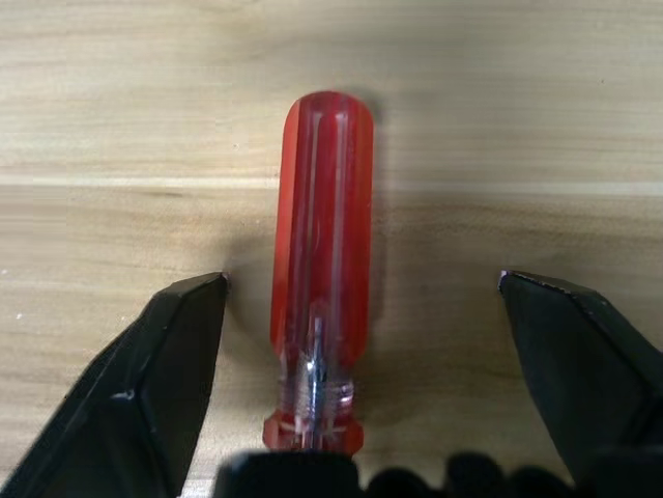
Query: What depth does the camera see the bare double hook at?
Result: I don't see any bare double hook in this image.
Query: Looking at this photo, what's the depth of the red-handled screwdriver?
Result: approximately 3.6 inches
Query: Quick sanity check: pixel (x=502, y=376) more than 2 inches out from the camera? Answer yes or no.
Result: yes
